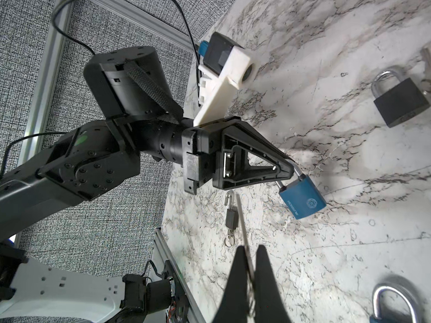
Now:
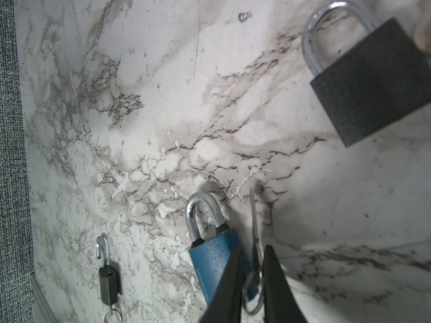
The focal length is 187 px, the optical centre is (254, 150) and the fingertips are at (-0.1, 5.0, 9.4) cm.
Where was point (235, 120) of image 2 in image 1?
[332, 120]
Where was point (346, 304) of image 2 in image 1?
[385, 203]
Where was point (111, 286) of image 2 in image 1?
[235, 218]
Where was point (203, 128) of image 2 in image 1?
[313, 125]
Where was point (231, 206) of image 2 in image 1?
[325, 163]
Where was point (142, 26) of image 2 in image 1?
[283, 77]
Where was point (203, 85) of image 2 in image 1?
[316, 104]
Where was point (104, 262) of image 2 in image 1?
[229, 206]
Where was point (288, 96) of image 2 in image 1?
[363, 108]
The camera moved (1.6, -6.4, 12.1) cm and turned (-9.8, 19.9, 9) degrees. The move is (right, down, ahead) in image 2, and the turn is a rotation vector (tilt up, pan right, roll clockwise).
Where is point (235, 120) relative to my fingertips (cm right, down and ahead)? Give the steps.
Match in image 1: (332, 120)
Lens distortion: small
With the camera's turn undone = (332, 120) rotated by (9.8, -19.9, -9) degrees = (257, 83)
Parallax in y = 83 - 120 = -37 px
Pixels from centre = 83 - 150 = -67 px
Depth = (focal length * move down - pixels from centre * move ahead) / parallax = (187 * (-6.4) - (-67) * 12.1) / (-37) = (-1196.8 - (-810.7)) / (-37) = -386.1 / (-37) = 10.4 cm
Right of the camera = (x - centre x) * depth / focal length = (235 - 254) * 10.4 / 187 = -1.1 cm
Down from the camera = (y - centre y) * depth / focal length = (120 - 150) * 10.4 / 187 = -1.7 cm
From the fingertips = (right, down, depth) - fingertips = (-1.1, -1.7, 10.4) - (-0.1, 5.0, 9.4) = (-1.0, -6.7, 1.0) cm
Between the fingers? no
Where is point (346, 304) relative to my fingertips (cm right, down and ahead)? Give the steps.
Match in image 1: (385, 203)
Lens distortion: small
With the camera's turn undone = (385, 203) rotated by (9.8, -19.9, -9) degrees = (306, 151)
Parallax in y = 151 - 304 = -153 px
Pixels from centre = 151 - 150 = 1 px
Depth = (focal length * move down - pixels from centre * move ahead) / parallax = (187 * (-6.4) - 1 * 12.1) / (-153) = (-1196.8 - 12.1) / (-153) = -1208.9 / (-153) = 7.9 cm
Right of the camera: about 3.9 cm
Down from the camera: about 6.1 cm
From the fingertips = (right, down, depth) - fingertips = (3.9, 6.1, 7.9) - (-0.1, 5.0, 9.4) = (4.0, 1.1, -1.5) cm
Between the fingers? maybe
